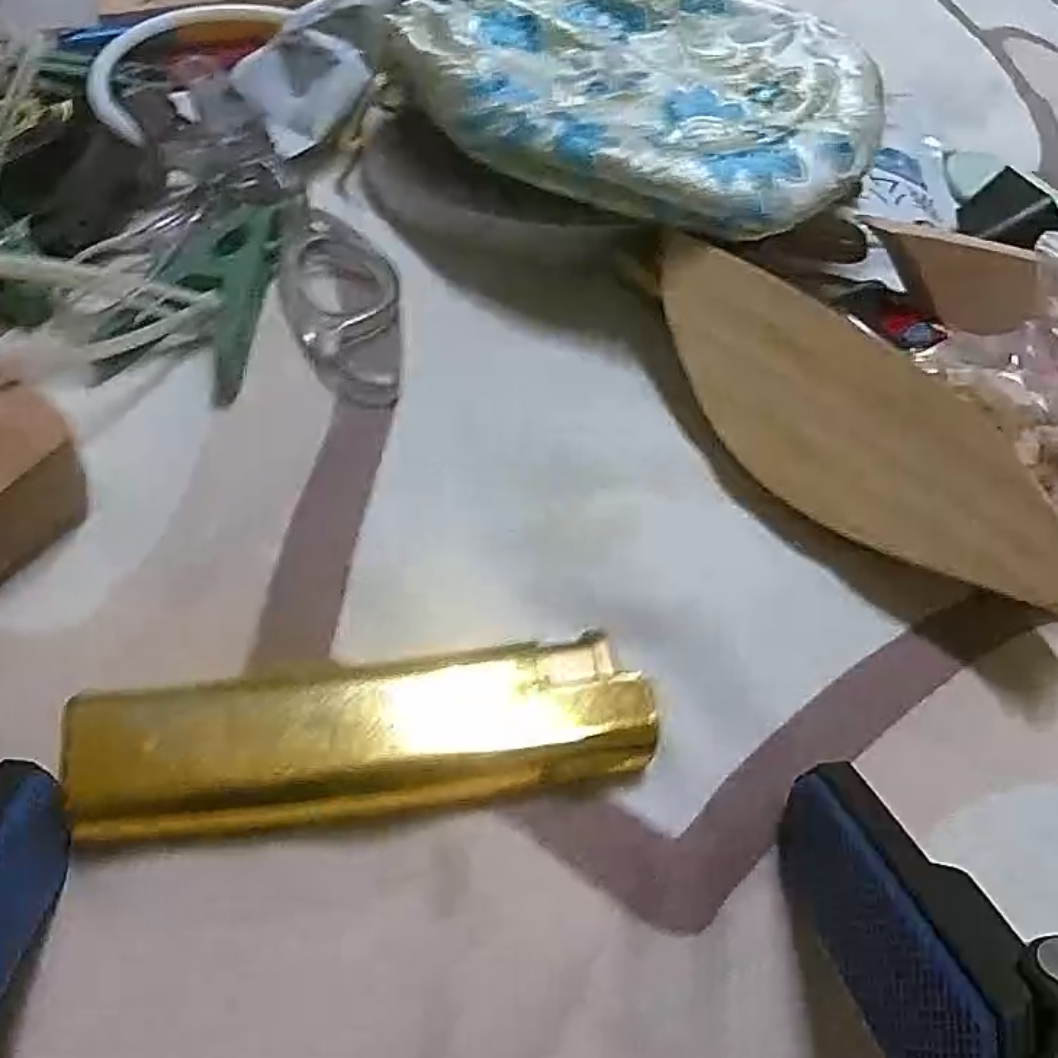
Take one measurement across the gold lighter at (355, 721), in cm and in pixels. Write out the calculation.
Actual size ≈ 2.0 cm
Edge pixels: (349, 667), (367, 817)
Size in the image = √((367 − 349)² + (817 − 667)²) = 151 px
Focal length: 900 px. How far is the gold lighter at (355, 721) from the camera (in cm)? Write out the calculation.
Depth = focal length × actual size ÷ size in the image = 900 × 2.0 ÷ 151 = 11.9 cm
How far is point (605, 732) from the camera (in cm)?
11.3
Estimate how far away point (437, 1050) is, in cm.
9.3
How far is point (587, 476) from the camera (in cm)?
15.0
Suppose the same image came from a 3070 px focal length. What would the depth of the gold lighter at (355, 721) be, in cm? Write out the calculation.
Depth = focal length × actual size ÷ size in the image = 3070 × 2.0 ÷ 151 = 40.7 cm
